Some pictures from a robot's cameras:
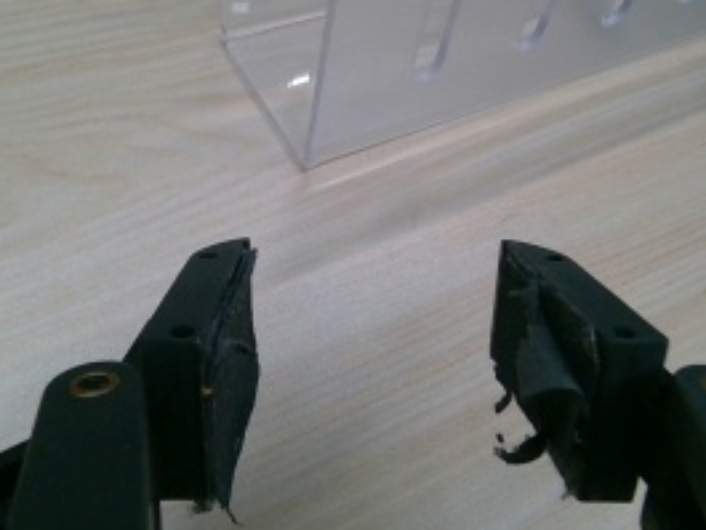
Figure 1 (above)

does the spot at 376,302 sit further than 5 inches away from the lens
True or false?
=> True.
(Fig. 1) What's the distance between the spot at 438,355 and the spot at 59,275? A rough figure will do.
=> 4 inches.
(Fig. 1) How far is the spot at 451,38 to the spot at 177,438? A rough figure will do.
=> 5 inches.
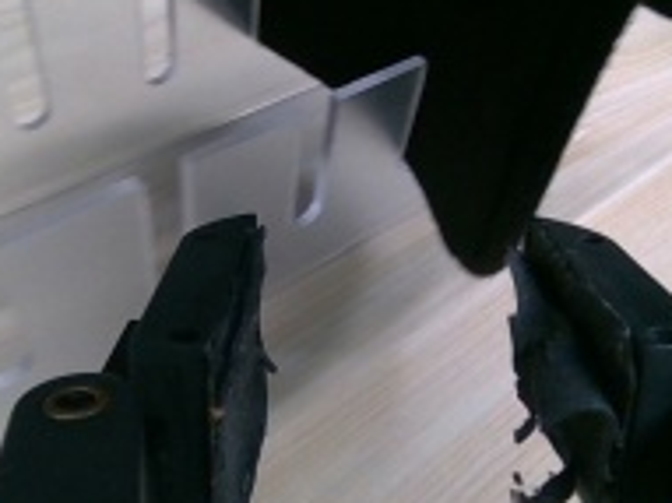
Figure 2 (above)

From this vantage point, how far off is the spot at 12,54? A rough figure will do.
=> 7 inches.
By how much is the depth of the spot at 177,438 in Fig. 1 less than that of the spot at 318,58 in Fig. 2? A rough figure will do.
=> 6 inches.
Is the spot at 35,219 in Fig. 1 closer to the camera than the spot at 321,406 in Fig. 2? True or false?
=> True.
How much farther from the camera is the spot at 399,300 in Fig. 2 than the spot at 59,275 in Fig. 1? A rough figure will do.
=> 3 inches.
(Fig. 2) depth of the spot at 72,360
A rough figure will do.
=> 6 inches.
